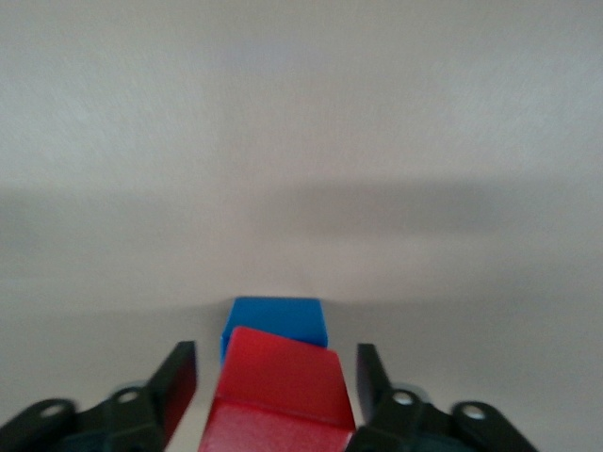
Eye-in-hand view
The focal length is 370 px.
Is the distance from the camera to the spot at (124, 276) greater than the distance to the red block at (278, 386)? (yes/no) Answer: Yes.
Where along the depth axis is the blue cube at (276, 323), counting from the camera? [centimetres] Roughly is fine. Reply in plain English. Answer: Measured from the camera, the blue cube at (276, 323) is 19 centimetres away.
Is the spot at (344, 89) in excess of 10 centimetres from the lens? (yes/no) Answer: Yes.
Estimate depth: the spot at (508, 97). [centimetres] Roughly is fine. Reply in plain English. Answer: Along the camera's viewing axis, the spot at (508, 97) is 20 centimetres out.
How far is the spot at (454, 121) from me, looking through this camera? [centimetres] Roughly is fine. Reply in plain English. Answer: The spot at (454, 121) is at a depth of 20 centimetres.
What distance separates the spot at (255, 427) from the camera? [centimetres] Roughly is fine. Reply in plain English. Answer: The depth of the spot at (255, 427) is 12 centimetres.
